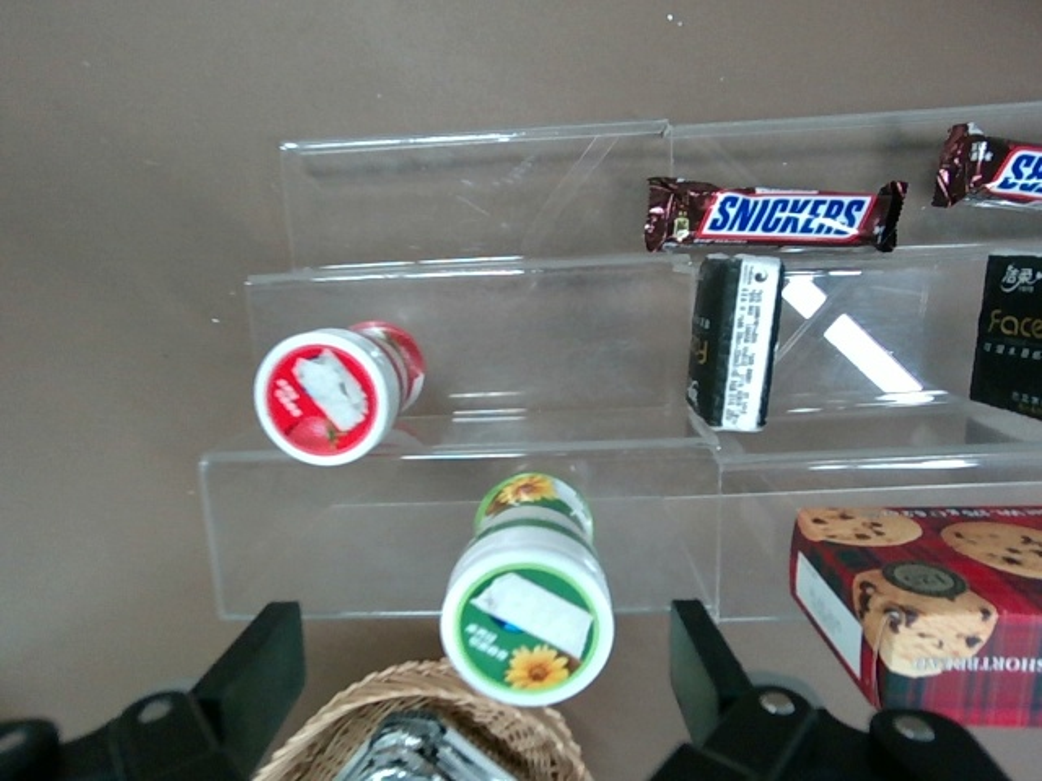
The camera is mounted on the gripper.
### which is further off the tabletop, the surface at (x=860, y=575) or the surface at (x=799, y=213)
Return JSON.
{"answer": "surface at (x=860, y=575)"}

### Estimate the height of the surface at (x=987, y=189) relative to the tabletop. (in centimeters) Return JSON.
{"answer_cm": 4.0}

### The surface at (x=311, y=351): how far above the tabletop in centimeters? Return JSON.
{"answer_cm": 17.0}

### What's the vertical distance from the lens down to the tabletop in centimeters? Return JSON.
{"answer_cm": 41.1}

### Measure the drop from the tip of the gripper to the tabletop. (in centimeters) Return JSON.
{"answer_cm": 26.8}

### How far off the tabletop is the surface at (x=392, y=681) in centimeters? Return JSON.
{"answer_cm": 3.6}

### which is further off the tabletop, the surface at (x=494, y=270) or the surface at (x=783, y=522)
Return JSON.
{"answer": "surface at (x=783, y=522)"}

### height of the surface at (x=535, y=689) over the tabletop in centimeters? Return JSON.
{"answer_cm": 23.2}

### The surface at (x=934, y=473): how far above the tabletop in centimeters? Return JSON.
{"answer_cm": 14.5}

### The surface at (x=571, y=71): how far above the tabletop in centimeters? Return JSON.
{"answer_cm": 0.0}

